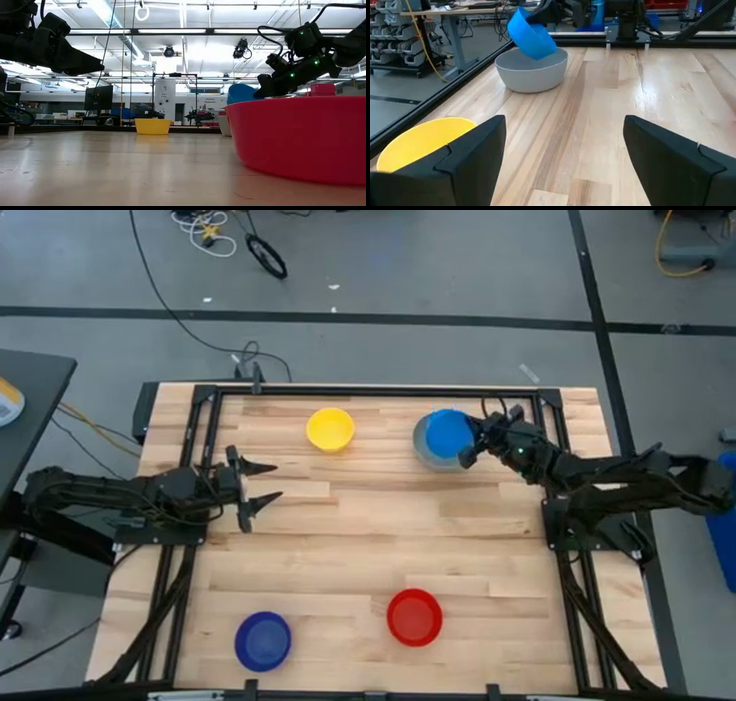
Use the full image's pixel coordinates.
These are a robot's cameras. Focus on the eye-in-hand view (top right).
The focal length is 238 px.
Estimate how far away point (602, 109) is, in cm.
41.5
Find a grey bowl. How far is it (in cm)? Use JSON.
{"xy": [528, 72], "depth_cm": 45.7}
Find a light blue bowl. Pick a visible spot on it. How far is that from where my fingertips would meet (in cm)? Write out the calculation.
Where the fingertips would meet: pixel (567, 127), depth ≈ 11.0 cm
Light blue bowl: pixel (531, 31), depth ≈ 45.1 cm
Ahead = object depth - fingertip depth = 45.1 - 11.0 = 34.1 cm
Right of the fingertips ≈ -3.7 cm
Down from the fingertips ≈ -12.3 cm
Total distance = √(ahead² + right² + down²) = √(34.1² + (-3.7)² + (-12.3)²) = 36.4 cm
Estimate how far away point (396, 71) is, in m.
3.02
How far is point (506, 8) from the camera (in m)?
2.08
